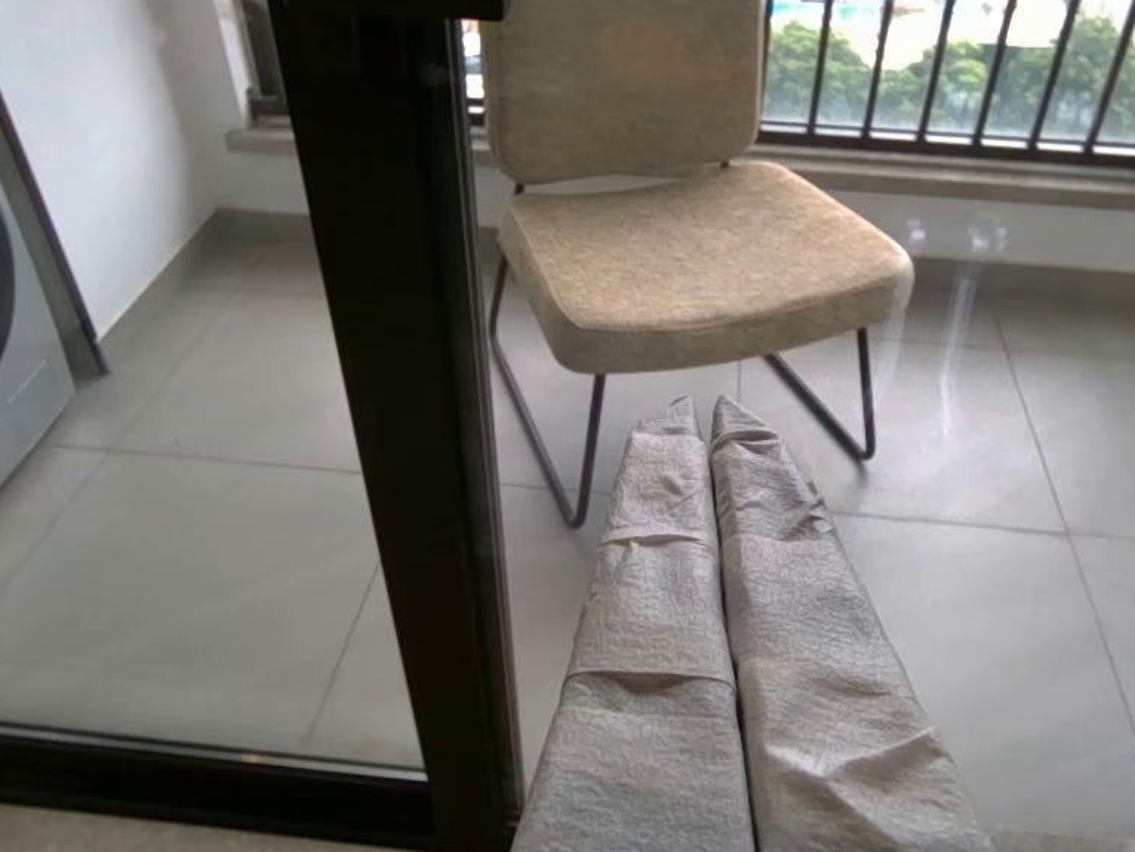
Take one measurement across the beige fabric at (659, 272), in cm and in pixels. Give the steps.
Real size: about 62.8 cm
Edges: (528, 292), (889, 239)
Size in pixels = sqrt((889 - 528)^2 + (292 - 239)^2) = 365 px
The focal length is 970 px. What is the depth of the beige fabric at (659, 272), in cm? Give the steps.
Depth = focal length * real size / size in pixels = 970 * 62.8 / 365 = 166.9 cm
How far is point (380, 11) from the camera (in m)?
0.55
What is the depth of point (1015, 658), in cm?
152.7
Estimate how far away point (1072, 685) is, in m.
1.49
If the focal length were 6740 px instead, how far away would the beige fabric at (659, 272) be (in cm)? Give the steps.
Depth = focal length * real size / size in pixels = 6740 * 62.8 / 365 = 1159.6 cm
